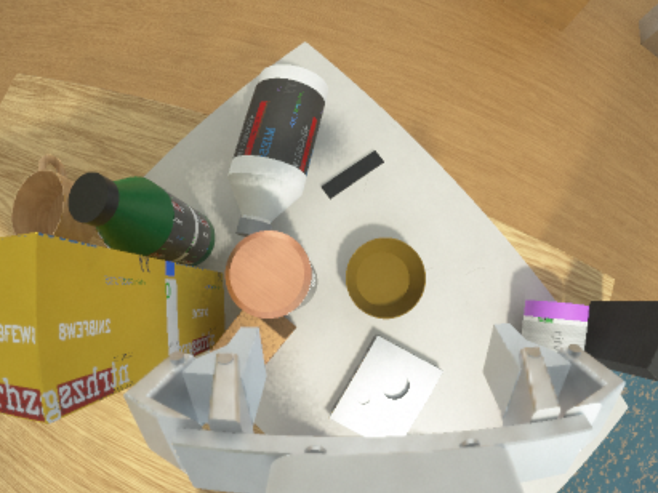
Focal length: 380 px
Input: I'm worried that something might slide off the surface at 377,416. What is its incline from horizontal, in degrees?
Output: 0
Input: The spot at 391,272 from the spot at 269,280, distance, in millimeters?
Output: 158
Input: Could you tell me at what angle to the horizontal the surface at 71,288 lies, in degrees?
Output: 90
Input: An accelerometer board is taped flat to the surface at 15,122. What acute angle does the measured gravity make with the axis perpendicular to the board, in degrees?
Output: 0
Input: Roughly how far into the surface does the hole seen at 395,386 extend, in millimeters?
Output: 9
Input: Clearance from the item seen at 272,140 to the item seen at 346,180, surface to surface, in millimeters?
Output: 21
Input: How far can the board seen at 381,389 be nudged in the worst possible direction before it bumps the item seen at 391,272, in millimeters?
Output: 20
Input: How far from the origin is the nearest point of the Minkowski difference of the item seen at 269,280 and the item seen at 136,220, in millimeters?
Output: 55
